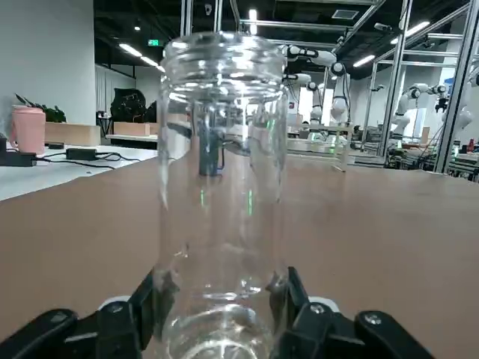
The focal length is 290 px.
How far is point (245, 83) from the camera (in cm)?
9.2
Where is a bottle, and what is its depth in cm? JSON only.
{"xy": [220, 276], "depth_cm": 10.1}
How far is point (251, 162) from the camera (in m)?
0.097
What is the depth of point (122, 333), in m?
0.085
